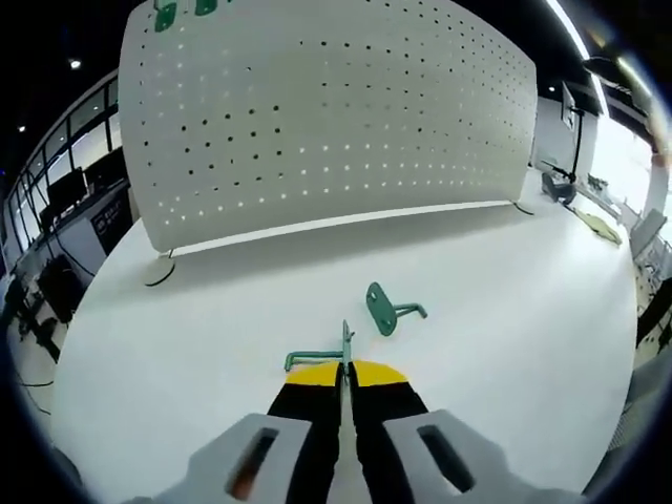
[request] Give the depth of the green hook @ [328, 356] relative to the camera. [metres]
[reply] Approx. 0.139 m
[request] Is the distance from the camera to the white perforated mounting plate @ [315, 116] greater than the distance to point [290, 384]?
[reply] Yes
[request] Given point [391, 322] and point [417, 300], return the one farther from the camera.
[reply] Point [417, 300]
